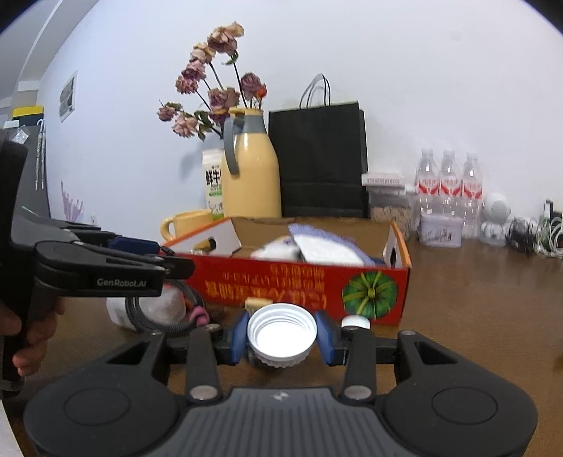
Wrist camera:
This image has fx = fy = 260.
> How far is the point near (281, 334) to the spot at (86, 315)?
33.3 cm
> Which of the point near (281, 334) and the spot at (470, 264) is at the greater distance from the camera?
the spot at (470, 264)
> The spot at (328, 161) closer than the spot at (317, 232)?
no
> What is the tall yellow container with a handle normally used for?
It is normally used for holding and pouring liquids.
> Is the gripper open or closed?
It can't be told clearly
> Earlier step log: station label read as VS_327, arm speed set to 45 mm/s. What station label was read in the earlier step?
The station label was read as VS_327.
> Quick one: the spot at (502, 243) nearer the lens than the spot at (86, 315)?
no
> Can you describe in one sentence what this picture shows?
A dark gripper reaches over a dark tabletop holding a red box with items in it, a yellow pitcher with dried-looking flowers, a black bag and several clear bottles, with a white wall behind.
